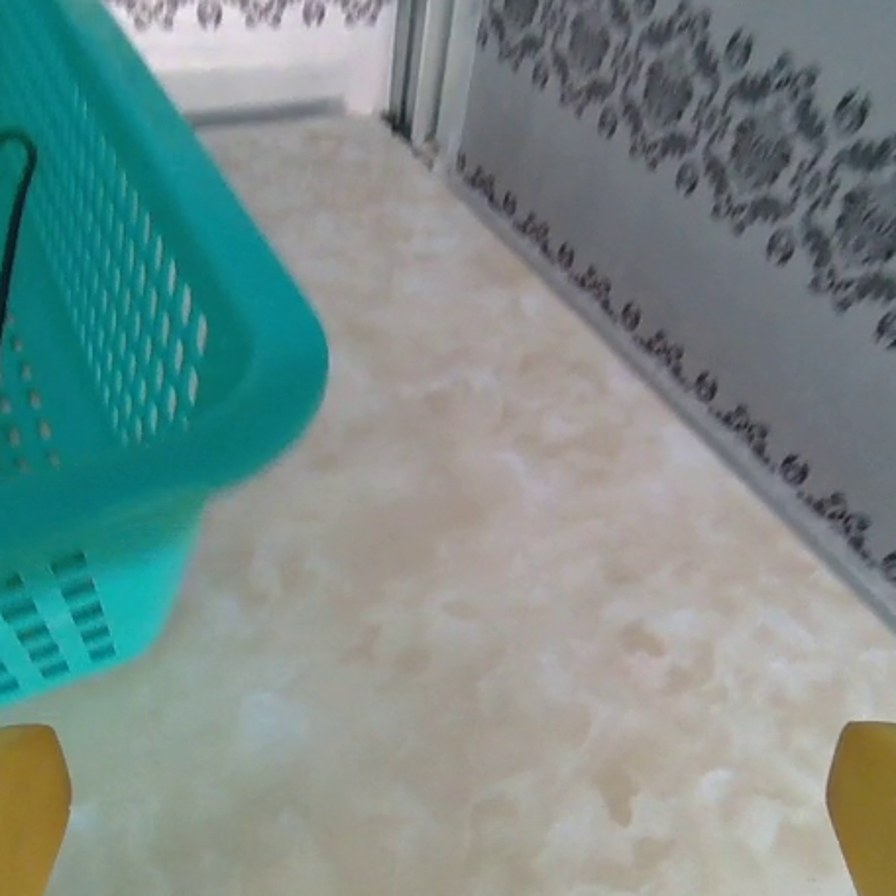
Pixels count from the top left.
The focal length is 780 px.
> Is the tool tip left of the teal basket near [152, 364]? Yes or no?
no
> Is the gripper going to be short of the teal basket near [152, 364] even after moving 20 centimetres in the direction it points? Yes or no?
no
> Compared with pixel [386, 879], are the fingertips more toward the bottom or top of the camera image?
top
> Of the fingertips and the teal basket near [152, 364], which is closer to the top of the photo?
the teal basket near [152, 364]
